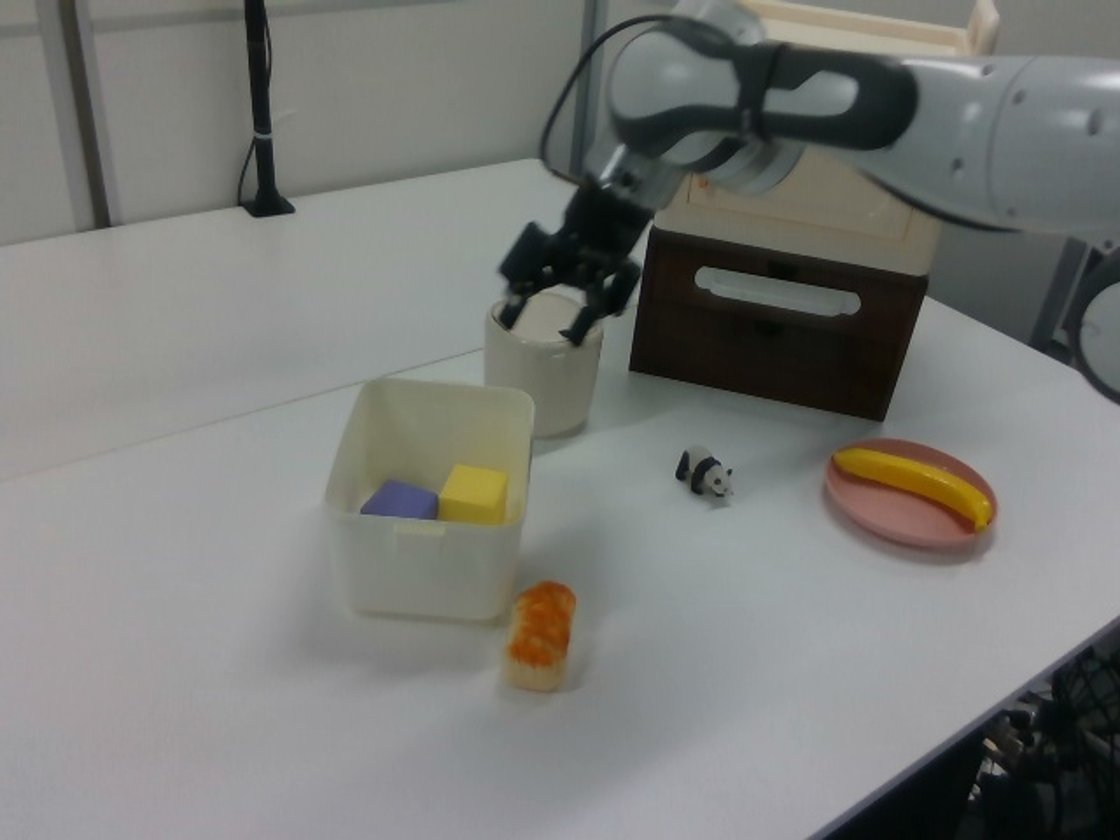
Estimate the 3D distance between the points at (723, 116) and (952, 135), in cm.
16.0
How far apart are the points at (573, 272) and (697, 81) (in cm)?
26.3
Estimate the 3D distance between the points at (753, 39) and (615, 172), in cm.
15.9
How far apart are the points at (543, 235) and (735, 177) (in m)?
0.187
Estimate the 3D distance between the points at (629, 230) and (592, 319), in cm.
11.9
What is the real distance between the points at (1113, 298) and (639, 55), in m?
0.388
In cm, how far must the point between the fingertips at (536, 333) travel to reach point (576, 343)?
4.6
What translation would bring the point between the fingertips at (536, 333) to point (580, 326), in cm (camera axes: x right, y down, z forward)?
4.3, -0.9, 1.9
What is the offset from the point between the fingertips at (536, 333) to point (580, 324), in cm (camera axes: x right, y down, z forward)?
4.3, -1.0, 1.9
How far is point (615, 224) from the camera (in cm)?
96.4
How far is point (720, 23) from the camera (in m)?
0.885
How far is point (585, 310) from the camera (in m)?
1.069
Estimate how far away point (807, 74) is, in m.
0.717
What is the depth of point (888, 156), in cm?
69.6
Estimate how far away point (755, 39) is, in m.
0.882
